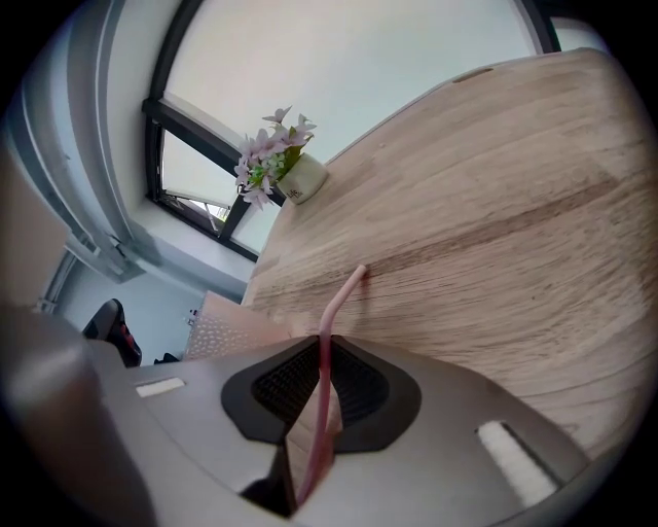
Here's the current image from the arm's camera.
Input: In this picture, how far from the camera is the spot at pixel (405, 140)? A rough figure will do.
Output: 189 millimetres, roughly.
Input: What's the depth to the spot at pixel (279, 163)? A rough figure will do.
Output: I'd estimate 265 millimetres.
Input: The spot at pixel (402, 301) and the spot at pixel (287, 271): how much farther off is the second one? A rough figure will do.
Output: by 151 millimetres
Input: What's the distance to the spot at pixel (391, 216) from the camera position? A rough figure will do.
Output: Somewhere near 149 millimetres.
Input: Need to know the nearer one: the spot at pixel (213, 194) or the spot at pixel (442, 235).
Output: The spot at pixel (442, 235).
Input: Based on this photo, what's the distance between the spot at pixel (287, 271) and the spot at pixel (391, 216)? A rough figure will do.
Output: I'd say 182 millimetres.
